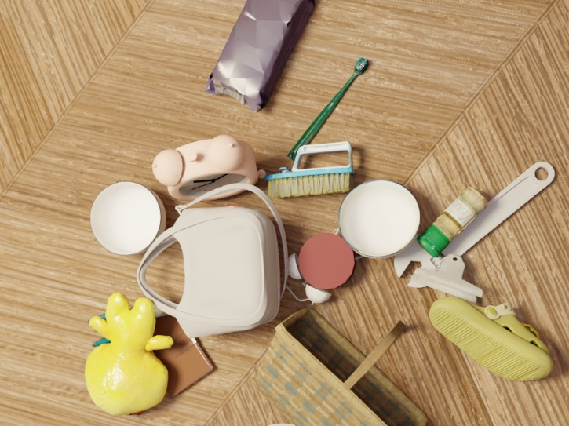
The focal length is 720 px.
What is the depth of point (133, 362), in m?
1.039
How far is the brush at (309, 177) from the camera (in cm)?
107.7
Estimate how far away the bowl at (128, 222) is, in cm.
111.1
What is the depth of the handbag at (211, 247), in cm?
105.3
